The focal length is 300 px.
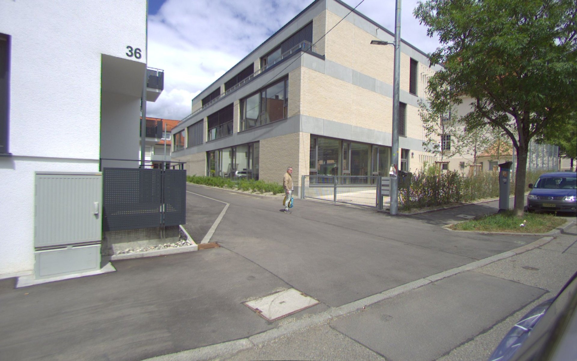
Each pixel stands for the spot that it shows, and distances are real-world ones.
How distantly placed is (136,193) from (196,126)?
31504 mm

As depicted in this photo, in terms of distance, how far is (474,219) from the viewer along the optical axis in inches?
394

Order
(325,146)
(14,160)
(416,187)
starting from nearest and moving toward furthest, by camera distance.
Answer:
(14,160)
(416,187)
(325,146)

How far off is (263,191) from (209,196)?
10.3ft

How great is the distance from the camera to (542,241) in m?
6.84

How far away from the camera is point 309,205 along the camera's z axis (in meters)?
13.1

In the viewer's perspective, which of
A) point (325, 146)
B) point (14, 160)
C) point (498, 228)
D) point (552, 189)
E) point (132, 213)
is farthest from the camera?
point (325, 146)

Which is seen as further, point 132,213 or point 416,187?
point 416,187

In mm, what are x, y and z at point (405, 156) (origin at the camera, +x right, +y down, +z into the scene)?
(10115, -1665, 24890)

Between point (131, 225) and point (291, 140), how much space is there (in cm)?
1292

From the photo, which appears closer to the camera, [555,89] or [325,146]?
[555,89]

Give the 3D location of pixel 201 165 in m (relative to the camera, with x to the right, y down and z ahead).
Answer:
(-9.16, -1.23, 32.70)

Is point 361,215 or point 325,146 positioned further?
point 325,146

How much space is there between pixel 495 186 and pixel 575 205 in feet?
19.3

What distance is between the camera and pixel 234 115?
80.9ft

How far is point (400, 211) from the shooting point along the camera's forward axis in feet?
36.1

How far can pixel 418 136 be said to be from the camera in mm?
25240

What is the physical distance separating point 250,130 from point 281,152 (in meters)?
4.82

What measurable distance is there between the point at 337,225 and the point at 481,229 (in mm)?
3885

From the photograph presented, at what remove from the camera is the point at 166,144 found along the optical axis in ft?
187

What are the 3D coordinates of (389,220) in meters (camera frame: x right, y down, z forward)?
(3.33, 1.32, 9.48)

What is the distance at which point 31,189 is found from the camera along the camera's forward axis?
4072 millimetres

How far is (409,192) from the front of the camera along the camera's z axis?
11481 millimetres
